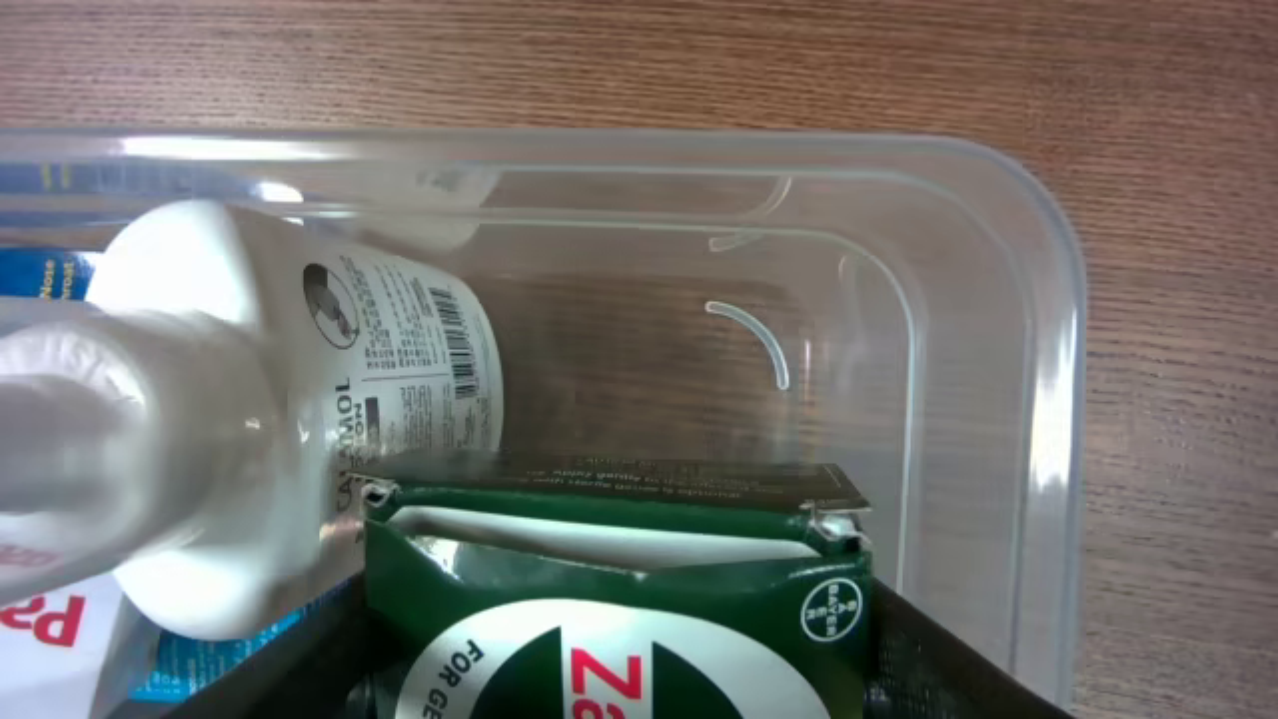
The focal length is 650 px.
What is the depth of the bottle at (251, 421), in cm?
9.3
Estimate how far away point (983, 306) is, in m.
0.174
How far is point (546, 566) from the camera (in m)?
0.072
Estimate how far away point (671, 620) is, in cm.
7.0
